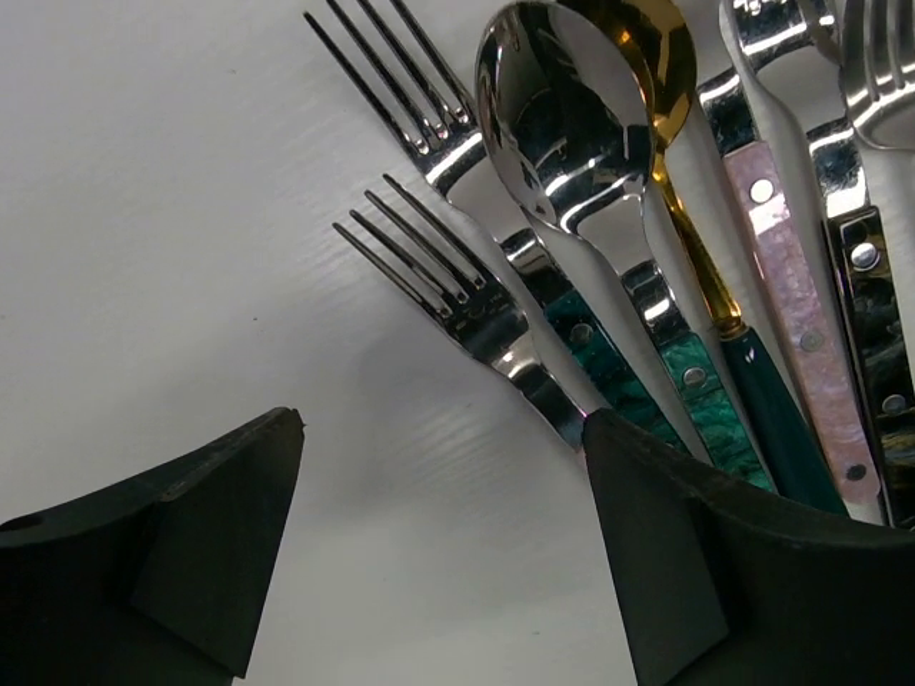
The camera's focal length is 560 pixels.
axial distance tip to the pink handle: 0.017 metres
the pink handle lateral side: right
